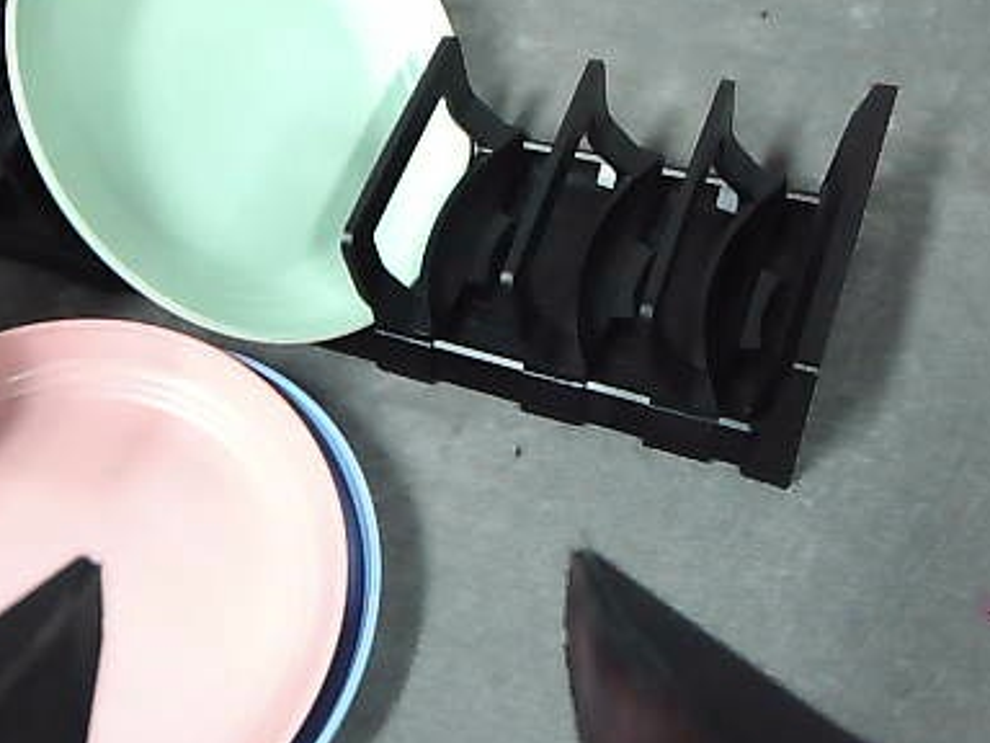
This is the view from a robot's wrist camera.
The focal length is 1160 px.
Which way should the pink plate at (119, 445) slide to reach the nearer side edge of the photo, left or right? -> left
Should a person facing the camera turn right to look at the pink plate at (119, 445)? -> yes
